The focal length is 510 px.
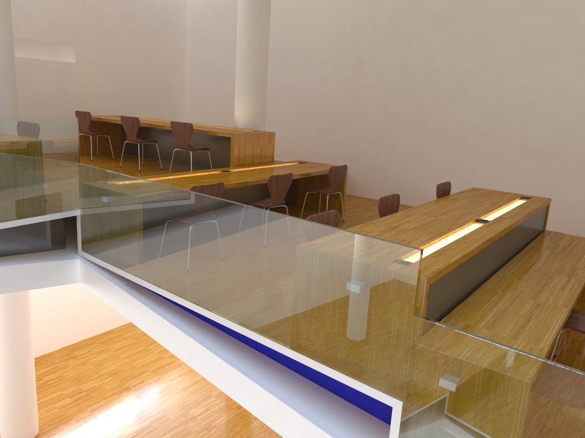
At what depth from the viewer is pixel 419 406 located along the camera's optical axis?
7.89 feet

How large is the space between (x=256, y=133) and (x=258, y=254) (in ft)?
10.9

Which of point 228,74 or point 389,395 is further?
point 228,74

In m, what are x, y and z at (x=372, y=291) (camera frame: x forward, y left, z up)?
(2.49, -0.39, -0.36)

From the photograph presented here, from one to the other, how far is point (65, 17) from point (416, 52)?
5212 millimetres

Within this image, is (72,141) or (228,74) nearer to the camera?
(72,141)

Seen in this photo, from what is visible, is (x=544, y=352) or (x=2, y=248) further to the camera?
(x=2, y=248)

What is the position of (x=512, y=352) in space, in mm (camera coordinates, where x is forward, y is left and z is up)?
(2075, -902, -546)

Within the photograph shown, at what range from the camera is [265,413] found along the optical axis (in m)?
3.05

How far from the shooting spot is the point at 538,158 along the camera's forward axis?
6.24 metres

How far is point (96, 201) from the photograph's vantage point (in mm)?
4147

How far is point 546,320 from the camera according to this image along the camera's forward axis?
9.19 feet

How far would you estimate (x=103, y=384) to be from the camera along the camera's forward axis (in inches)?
299

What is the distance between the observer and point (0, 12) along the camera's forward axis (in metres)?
5.18

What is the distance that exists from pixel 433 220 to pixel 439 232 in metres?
0.35

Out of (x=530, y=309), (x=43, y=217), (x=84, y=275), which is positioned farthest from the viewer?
(x=84, y=275)

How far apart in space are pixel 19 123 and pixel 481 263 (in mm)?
3444

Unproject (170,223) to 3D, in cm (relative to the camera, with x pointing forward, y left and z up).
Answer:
(351, 85, -3)

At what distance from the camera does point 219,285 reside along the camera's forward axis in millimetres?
3258

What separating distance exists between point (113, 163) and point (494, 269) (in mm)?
5382

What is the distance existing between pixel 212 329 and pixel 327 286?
1.27 meters

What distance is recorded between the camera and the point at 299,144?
8.32 m

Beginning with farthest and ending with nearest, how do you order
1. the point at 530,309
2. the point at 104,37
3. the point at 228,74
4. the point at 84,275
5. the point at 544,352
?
the point at 228,74 → the point at 104,37 → the point at 84,275 → the point at 530,309 → the point at 544,352
